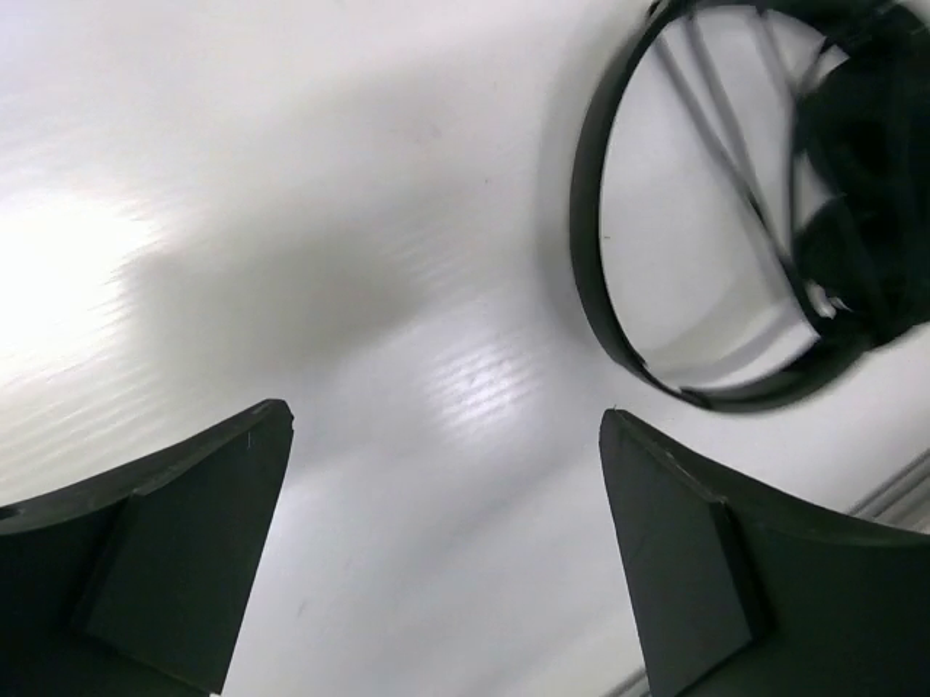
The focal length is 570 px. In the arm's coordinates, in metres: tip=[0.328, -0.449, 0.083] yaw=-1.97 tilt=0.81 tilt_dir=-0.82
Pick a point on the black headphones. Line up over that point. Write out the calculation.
Black headphones: at (860, 129)
Spot straight below the gripper: (381, 373)
Gap right in the picture ≈ 0.189 m
Gap up in the picture ≈ 0.094 m
Picture right, in the arm's axes = (cos(yaw), sin(yaw)) = (cos(-1.97), sin(-1.97)) = (-0.389, -0.921)
Picture up, in the arm's axes = (-sin(yaw), cos(yaw)) = (0.921, -0.389)
Move = gap right × picture right + gap up × picture up = 0.189 × (-0.389, -0.921) + 0.094 × (0.921, -0.389) = (0.013, -0.211) m
Target = tip + move = (0.328, -0.449) + (0.013, -0.211) = (0.341, -0.660) m
Length of the move = √(0.013² + (-0.211)²) = 0.211 m
Lined up before moving (within 0.02 m)? 0.211 ≥ 0.02, so no
